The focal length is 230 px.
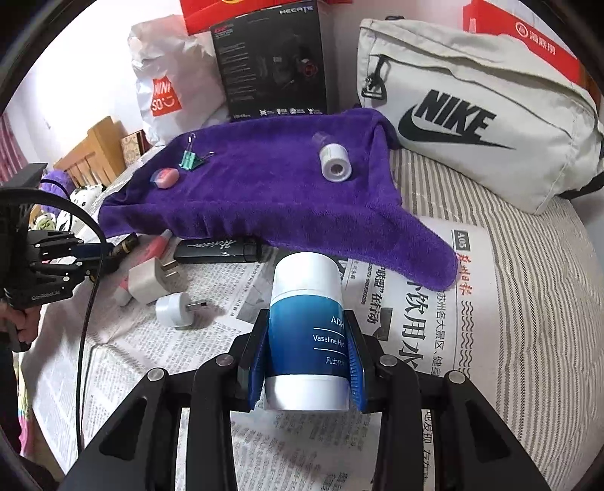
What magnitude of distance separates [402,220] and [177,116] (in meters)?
0.463

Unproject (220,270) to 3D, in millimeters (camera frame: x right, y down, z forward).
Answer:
(-68, 11, 173)

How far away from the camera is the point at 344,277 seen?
0.157 m

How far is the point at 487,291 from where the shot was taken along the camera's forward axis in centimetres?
12.7

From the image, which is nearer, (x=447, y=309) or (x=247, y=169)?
(x=447, y=309)

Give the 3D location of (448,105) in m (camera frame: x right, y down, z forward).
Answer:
(0.155, -0.166, 0.180)

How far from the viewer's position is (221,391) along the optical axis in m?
0.061

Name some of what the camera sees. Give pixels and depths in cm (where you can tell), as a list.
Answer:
- grey Nike bag [472, 125]: 17.2 cm
- striped sheet [529, 301]

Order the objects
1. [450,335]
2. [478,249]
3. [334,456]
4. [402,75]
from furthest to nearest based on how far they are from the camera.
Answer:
[402,75] > [478,249] > [450,335] > [334,456]

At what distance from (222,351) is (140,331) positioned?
78 millimetres

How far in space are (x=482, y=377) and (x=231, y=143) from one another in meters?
0.397

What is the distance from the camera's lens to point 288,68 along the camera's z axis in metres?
0.301

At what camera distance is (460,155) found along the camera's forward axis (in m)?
0.205

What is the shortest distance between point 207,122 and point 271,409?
0.510 m

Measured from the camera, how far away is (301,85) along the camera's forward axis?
32.4cm

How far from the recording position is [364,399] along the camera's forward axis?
62 mm

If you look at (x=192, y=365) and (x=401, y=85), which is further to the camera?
(x=401, y=85)

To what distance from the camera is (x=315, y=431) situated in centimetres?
9.3
